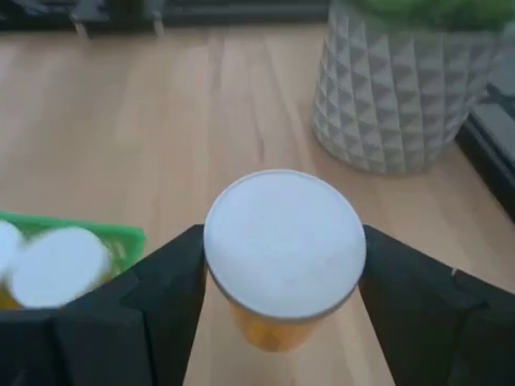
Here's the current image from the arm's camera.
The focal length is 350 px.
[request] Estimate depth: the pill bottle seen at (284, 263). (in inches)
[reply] 3.6
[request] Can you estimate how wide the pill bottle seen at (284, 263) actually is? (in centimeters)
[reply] 4.3
